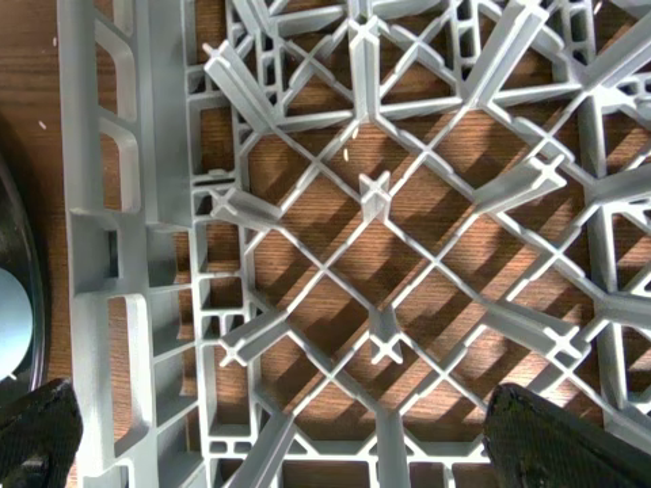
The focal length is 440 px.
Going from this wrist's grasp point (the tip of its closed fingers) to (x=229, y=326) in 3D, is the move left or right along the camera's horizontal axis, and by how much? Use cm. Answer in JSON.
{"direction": "left", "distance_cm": 4.3}

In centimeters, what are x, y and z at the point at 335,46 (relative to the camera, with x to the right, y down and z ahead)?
(0.5, -10.5, 23.5)

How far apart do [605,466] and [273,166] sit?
20.9 cm

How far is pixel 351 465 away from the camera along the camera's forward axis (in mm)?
236

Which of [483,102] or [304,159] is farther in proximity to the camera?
[304,159]

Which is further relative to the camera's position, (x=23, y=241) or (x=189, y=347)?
(x=23, y=241)

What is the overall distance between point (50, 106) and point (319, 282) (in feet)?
0.674

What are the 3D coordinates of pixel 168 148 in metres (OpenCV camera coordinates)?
(-0.079, -0.048, 0.215)

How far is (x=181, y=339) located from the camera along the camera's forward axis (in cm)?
22.8

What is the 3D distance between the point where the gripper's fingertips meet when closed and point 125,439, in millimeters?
111

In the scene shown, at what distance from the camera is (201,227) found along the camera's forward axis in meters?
0.241

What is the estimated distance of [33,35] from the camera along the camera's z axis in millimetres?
268

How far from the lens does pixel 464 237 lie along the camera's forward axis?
0.777 feet

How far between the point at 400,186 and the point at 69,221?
0.161 m

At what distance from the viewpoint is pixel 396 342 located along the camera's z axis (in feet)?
0.483

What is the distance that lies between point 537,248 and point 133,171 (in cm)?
20.0

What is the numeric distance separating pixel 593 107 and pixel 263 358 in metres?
0.206

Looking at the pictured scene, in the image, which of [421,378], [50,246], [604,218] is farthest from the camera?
[50,246]

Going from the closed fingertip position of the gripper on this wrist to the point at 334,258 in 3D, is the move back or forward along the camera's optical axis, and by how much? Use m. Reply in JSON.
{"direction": "forward", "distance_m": 0.125}

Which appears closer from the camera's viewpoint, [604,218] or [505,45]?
[505,45]

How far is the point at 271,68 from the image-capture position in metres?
0.241

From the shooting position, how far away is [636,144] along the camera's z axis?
229 millimetres

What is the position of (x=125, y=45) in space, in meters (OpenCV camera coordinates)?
(-0.088, -0.088, 0.185)

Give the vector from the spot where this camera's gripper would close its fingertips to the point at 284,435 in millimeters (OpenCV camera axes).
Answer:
(-10, 54, 107)

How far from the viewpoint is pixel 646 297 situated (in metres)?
0.210

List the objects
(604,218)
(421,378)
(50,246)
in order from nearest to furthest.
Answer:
1. (604,218)
2. (421,378)
3. (50,246)

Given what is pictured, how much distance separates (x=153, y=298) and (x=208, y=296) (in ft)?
0.152
